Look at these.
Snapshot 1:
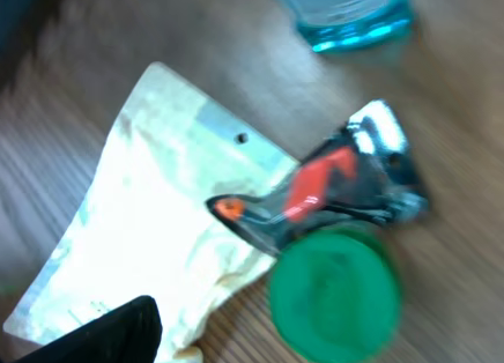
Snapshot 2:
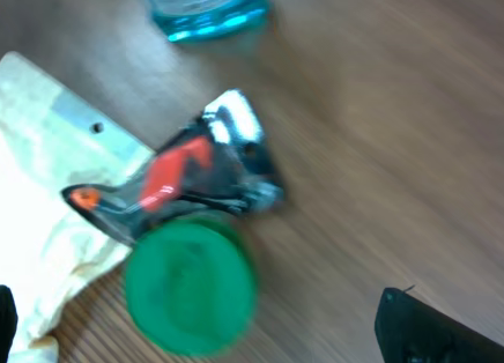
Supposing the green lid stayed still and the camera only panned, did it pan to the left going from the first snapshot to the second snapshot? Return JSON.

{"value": "no"}

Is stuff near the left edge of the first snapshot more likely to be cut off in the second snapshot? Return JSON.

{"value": "yes"}

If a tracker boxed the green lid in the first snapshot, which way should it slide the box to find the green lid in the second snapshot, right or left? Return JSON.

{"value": "left"}

